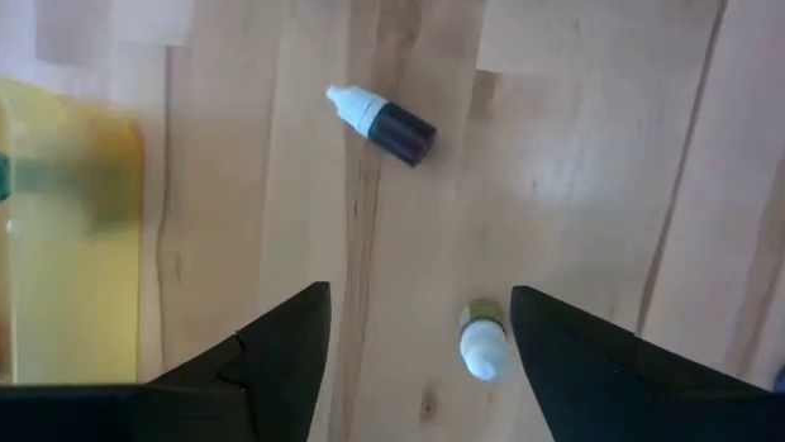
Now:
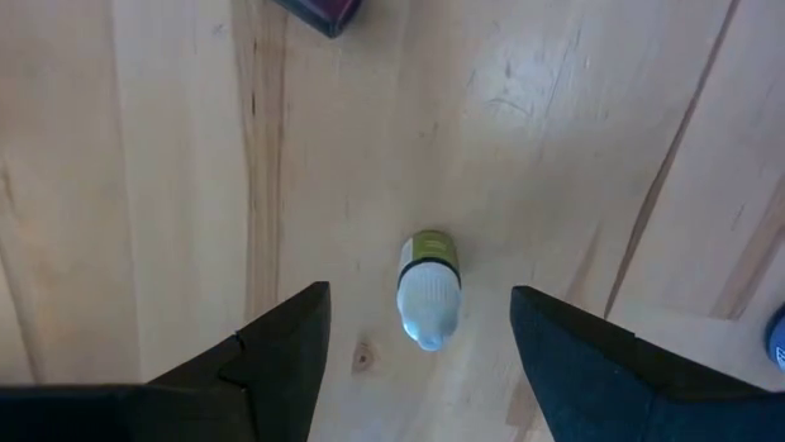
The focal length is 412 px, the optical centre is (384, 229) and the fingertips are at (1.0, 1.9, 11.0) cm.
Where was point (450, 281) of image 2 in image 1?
[499, 334]
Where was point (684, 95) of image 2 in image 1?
[662, 202]
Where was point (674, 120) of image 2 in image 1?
[658, 220]
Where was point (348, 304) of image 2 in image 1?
[416, 358]
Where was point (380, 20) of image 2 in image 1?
[445, 156]
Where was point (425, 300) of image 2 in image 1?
[480, 346]
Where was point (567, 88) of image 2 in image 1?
[576, 196]
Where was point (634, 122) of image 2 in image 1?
[628, 221]
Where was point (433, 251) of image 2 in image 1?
[485, 312]
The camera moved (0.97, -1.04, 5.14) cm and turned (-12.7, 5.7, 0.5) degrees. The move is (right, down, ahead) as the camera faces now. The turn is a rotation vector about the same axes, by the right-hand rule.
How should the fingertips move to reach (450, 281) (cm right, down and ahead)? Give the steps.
Match in image 1: (499, 334)
Lens distortion: small
With the camera's turn undone = (499, 334) rotated by (12.7, -5.7, -0.5) degrees = (453, 238)
Disparity in y = 238 - 281 = -43 px
Pixels from centre = 238 - 229 = 9 px
Depth = (focal length · move down - pixels from centre · move ahead) / disparity = (412 · (-1.04) - 9 · 5.14) / (-43) = (-428.48 - 46.26) / (-43) = -474.74 / (-43) = 11.0 cm
Right of the camera = (x - centre x) · depth / focal length = (450 - 384) · 11.0 / 412 = 1.8 cm
Down from the camera = (y - centre y) · depth / focal length = (281 - 229) · 11.0 / 412 = 1.4 cm
Offset = (right, down, depth) - fingertips = (1.8, 1.4, 11.0) - (1.0, 1.9, 11.0) = (0.8, -0.5, 0.0) cm
If I closed now, would that point be between the fingertips? yes
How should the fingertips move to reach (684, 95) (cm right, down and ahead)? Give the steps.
Match in image 1: (662, 202)
Lens distortion: small
With the camera's turn undone = (662, 202) rotated by (12.7, -5.7, -0.5) degrees = (615, 110)
Disparity in x = 615 - 684 = -69 px
Pixels from centre = 615 - 384 = 231 px
Depth = (focal length · move right - pixels from centre · move ahead) / disparity = (412 · 0.97 - 231 · 5.14) / (-69) = (399.64 - 1187.34) / (-69) = -787.7 / (-69) = 11.4 cm
Right of the camera = (x - centre x) · depth / focal length = (684 - 384) · 11.4 / 412 = 8.3 cm
Down from the camera = (y - centre y) · depth / focal length = (95 - 229) · 11.4 / 412 = -3.7 cm
Offset = (right, down, depth) - fingertips = (8.3, -3.7, 11.4) - (1.0, 1.9, 11.0) = (7.3, -5.6, 0.4) cm
If I closed now, would that point be between the fingertips? no
